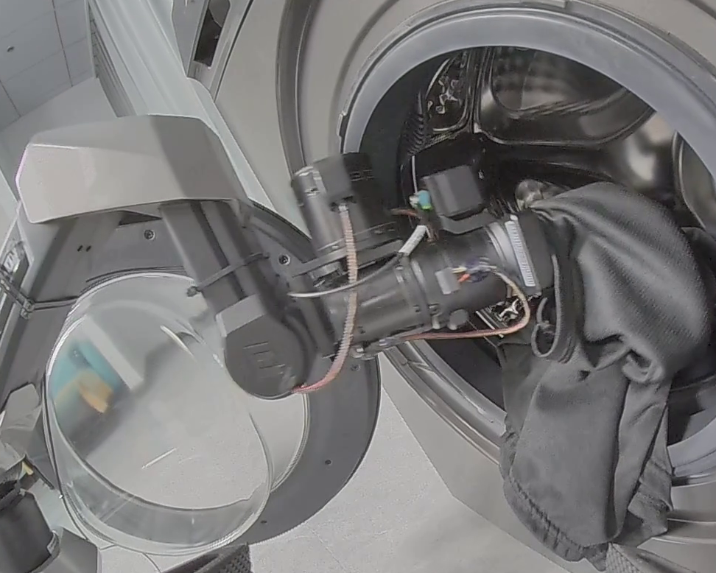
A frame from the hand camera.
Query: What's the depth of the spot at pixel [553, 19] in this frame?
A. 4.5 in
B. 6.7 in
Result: A
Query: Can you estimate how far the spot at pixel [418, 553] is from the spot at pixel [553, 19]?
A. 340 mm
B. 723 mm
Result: B
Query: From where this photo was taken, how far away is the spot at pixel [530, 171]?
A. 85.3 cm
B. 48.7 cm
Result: B
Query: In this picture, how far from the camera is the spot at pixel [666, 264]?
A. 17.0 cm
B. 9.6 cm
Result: A
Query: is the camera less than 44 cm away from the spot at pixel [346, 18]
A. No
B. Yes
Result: B
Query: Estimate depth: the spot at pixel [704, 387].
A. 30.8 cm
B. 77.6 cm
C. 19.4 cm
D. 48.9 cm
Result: C
